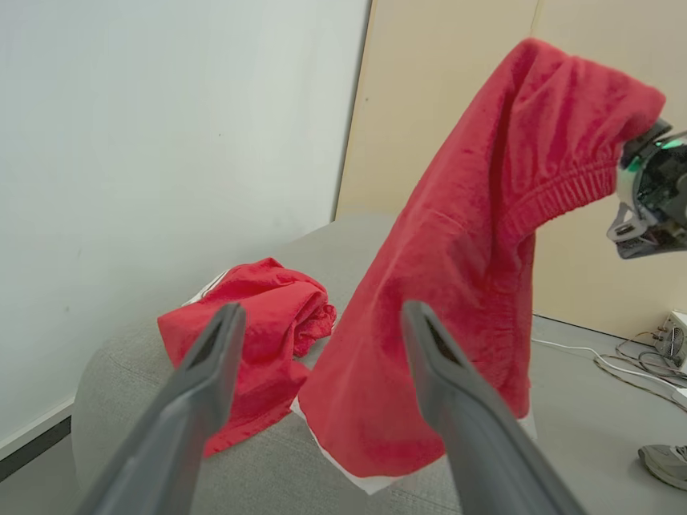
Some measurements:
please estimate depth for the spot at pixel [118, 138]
About 0.648 m

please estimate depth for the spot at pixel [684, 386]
About 1.236 m

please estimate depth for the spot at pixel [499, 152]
About 0.207 m

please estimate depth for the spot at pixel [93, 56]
About 0.573 m

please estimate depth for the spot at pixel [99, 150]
About 0.618 m

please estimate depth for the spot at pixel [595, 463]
About 0.879 m

